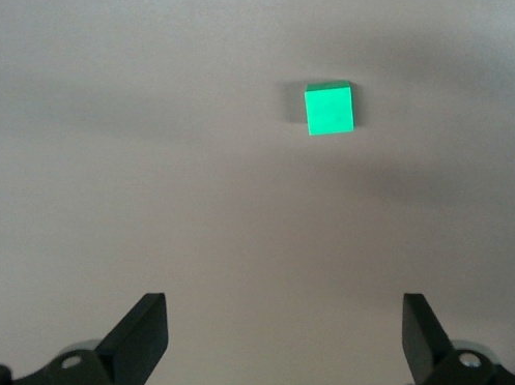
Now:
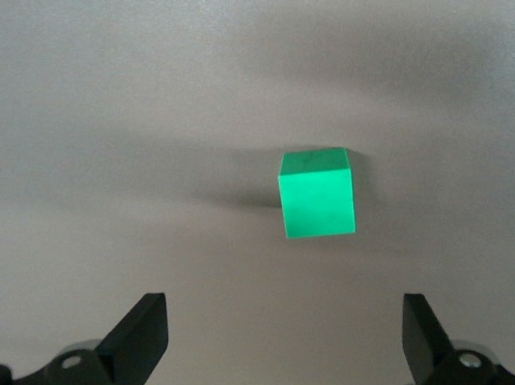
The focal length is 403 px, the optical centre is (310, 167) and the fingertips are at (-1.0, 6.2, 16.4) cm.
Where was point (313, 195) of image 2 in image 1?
[327, 104]
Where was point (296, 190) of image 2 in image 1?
[316, 101]
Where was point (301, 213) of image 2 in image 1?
[318, 117]
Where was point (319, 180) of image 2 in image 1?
[330, 94]
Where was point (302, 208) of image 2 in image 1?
[319, 113]
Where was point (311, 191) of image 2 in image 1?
[325, 102]
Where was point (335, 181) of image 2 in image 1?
[340, 95]
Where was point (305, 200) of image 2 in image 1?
[321, 107]
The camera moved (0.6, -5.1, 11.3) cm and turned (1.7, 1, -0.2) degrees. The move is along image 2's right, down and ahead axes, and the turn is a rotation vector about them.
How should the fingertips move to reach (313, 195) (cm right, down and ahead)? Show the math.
In image 1: (327, 104)
Lens distortion: small
With the camera's turn undone = (327, 104) rotated by (-1.7, -1, 0.2) degrees = (320, 116)
Parallax in y = 116 - 195 = -79 px
Pixels from centre = 116 - 167 = -51 px
Depth = (focal length * move down - pixels from centre * move ahead) / parallax = (403 * (-5.1) - (-51) * 11.3) / (-79) = (-2055.3 - (-576.3)) / (-79) = -1479 / (-79) = 18.7 cm
Right of the camera = (x - centre x) * depth / focal length = (313 - 310) * 18.7 / 403 = 0.1 cm
Down from the camera = (y - centre y) * depth / focal length = (195 - 167) * 18.7 / 403 = 1.3 cm
From the fingertips = (right, down, depth) - fingertips = (0.1, 1.3, 18.7) - (-1.0, 6.2, 16.4) = (1.1, -4.9, 2.3) cm
Would closing now pinch that exact spot? no
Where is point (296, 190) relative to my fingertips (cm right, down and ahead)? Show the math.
In image 1: (316, 101)
Lens distortion: small
With the camera's turn undone = (316, 101) rotated by (-1.7, -1, 0.2) degrees = (309, 113)
Parallax in y = 113 - 190 = -77 px
Pixels from centre = 113 - 167 = -54 px
Depth = (focal length * move down - pixels from centre * move ahead) / parallax = (403 * (-5.1) - (-54) * 11.3) / (-77) = (-2055.3 - (-610.2)) / (-77) = -1445.1 / (-77) = 18.8 cm
Right of the camera = (x - centre x) * depth / focal length = (296 - 310) * 18.8 / 403 = -0.7 cm
Down from the camera = (y - centre y) * depth / focal length = (190 - 167) * 18.8 / 403 = 1.1 cm
From the fingertips = (right, down, depth) - fingertips = (-0.7, 1.1, 18.8) - (-1.0, 6.2, 16.4) = (0.3, -5.1, 2.4) cm
Would closing now pinch that exact spot? no
